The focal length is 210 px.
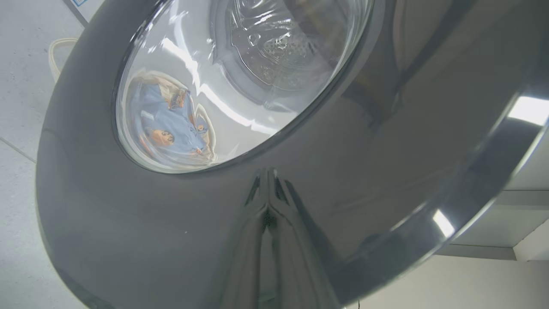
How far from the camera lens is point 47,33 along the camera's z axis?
17.63 inches

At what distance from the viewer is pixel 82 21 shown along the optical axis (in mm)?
518
